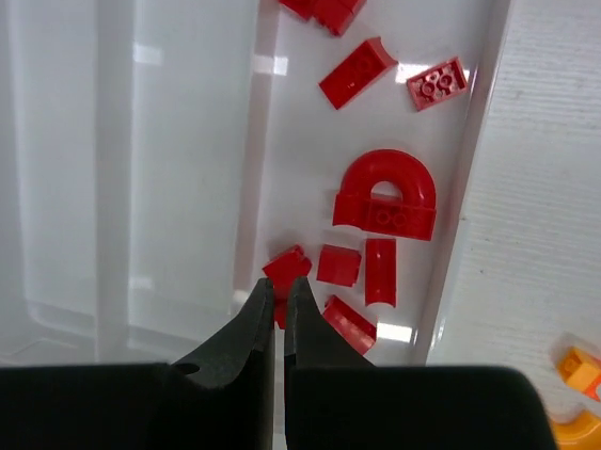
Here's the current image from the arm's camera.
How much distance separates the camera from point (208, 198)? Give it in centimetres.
Around 24.0 centimetres
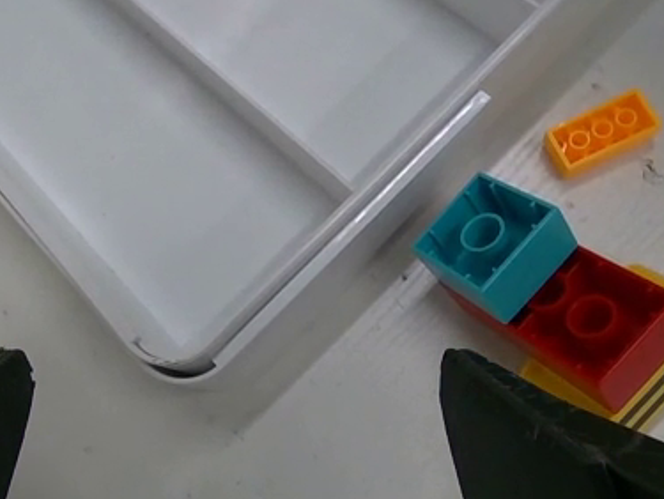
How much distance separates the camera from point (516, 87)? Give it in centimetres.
Around 23.7 centimetres
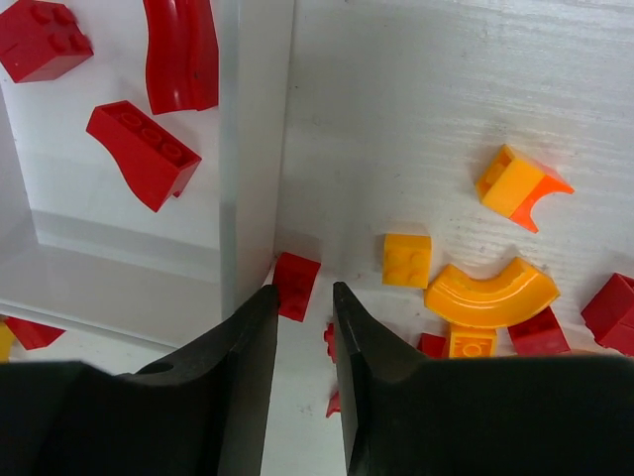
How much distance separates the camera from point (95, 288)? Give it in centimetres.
Around 14.6 centimetres
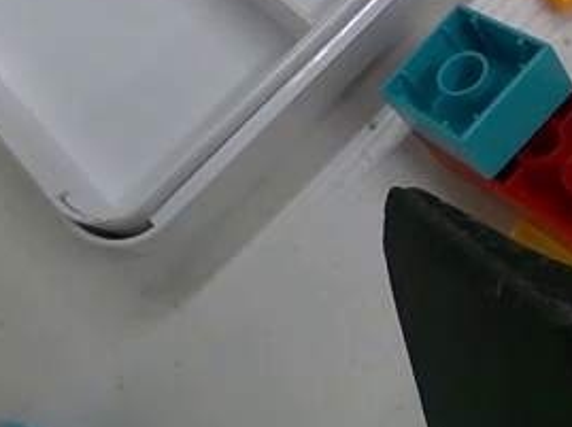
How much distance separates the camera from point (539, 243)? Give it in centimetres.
Around 22.7 centimetres
